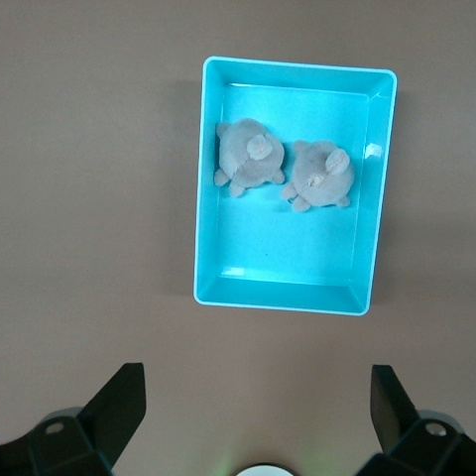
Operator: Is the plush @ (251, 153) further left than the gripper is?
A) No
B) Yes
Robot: B
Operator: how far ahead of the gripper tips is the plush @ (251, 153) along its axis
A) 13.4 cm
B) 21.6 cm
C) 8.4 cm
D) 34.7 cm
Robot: D
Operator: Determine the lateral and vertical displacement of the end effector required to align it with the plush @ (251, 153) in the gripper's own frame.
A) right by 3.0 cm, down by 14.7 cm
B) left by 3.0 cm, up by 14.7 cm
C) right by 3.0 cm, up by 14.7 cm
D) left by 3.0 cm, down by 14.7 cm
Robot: B
